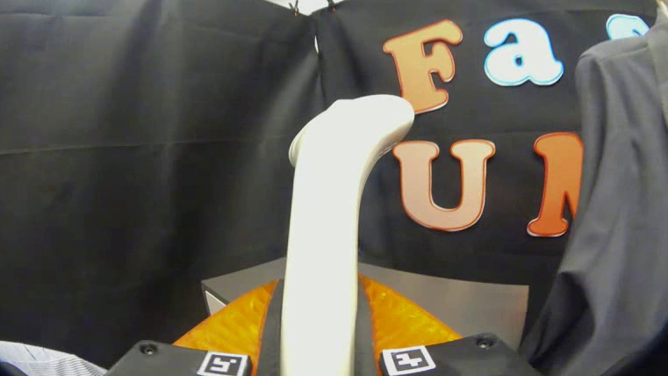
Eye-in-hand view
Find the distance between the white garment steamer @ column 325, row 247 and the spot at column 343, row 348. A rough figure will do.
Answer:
51 mm
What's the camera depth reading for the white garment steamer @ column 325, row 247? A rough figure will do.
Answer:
123 mm
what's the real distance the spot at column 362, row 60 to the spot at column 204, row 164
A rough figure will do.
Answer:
752 mm
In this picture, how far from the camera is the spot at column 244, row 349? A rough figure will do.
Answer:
81 mm
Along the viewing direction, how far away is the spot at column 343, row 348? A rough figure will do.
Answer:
91 mm
